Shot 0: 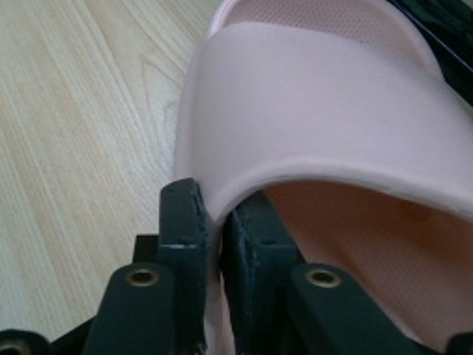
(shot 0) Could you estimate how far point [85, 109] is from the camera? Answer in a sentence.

The z-distance from the camera to point [85, 109] is 18.2 centimetres.

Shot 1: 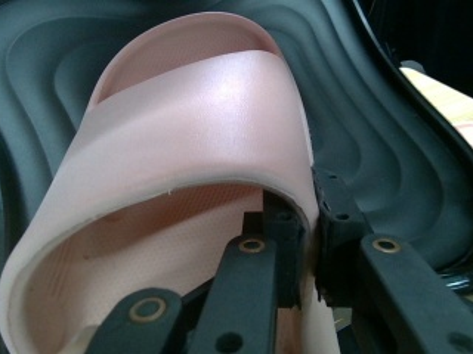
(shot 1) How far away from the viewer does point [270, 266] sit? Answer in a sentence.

From where the picture was taken, point [270, 266] is about 6.6 centimetres away.

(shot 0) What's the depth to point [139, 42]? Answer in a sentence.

The camera is separated from point [139, 42] by 20.3 centimetres.

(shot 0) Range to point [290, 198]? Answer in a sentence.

The scene depth at point [290, 198] is 16.0 centimetres.

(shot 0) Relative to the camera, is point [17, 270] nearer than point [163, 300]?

no

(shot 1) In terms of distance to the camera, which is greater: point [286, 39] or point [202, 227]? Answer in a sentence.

Of the pair point [286, 39] and point [202, 227], the one farther out is point [286, 39].

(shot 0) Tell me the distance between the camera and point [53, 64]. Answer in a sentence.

Point [53, 64] is at a depth of 19.2 centimetres.

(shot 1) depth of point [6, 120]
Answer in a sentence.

Measured from the camera, point [6, 120] is 19.4 centimetres away.

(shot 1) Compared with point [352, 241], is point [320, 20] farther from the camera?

yes

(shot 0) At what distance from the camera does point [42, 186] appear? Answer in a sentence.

Point [42, 186] is at a depth of 16.3 centimetres.

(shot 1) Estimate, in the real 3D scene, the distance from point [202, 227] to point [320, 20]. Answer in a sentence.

A straight line from point [202, 227] to point [320, 20] would be 19.4 centimetres long.

